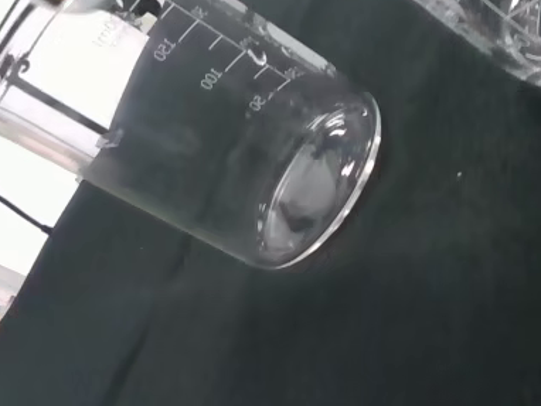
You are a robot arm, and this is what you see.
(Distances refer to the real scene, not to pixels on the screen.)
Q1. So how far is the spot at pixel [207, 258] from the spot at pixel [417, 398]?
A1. 14.3 cm

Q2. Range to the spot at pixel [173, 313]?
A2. 30.6 cm

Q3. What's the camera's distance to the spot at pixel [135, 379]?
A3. 30.6 cm

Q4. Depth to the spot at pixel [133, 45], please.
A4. 21.3 cm

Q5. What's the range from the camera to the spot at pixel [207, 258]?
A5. 30.5 cm

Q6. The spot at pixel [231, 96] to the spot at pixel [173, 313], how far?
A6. 10.2 cm

